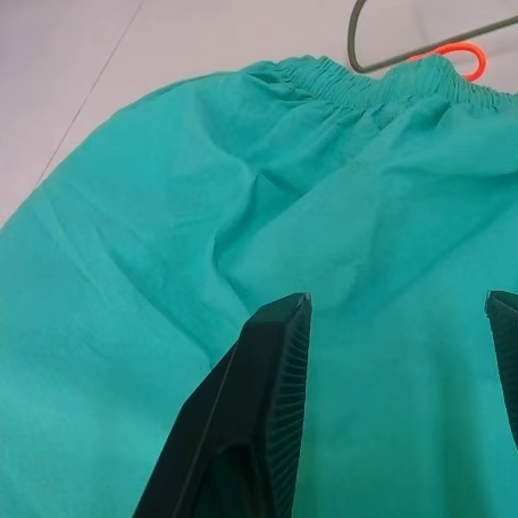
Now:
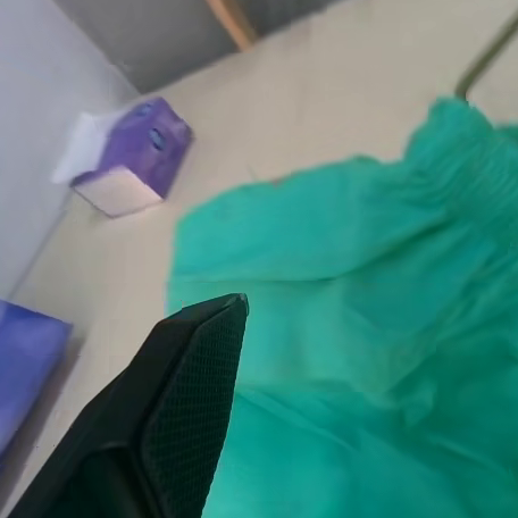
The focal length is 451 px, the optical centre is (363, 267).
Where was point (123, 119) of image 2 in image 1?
out of view
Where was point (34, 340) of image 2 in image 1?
out of view
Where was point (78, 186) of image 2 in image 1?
out of view
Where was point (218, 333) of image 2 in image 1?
on the gripper
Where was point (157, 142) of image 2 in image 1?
out of view
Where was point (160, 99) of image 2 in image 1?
out of view
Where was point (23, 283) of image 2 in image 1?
out of view
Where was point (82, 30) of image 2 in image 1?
out of view
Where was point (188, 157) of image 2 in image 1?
out of view
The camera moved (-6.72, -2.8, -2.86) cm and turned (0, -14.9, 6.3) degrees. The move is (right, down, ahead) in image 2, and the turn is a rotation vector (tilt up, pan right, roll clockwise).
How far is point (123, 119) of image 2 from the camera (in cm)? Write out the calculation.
Same point in image 1: out of view, so can't triangulate
Estimated depth: about 51.3 cm
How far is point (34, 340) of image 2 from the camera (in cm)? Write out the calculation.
Same point in image 1: out of view, so can't triangulate
Estimated depth: about 37.4 cm
